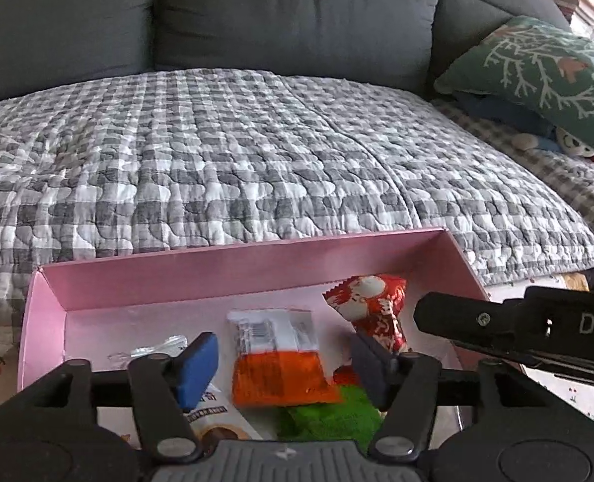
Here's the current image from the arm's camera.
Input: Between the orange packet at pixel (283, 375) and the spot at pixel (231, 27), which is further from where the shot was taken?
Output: The spot at pixel (231, 27) is further away.
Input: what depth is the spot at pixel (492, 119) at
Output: About 63.4 cm from the camera.
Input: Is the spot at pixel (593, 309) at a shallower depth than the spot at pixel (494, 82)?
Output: yes
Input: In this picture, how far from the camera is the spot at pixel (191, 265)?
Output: It's 19.3 cm away.
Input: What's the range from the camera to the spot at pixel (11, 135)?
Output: About 32.7 cm from the camera.
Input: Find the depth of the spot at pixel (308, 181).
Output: Somewhere near 28.2 cm.
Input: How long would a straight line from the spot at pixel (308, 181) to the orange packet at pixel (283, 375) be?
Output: About 15.7 cm apart.
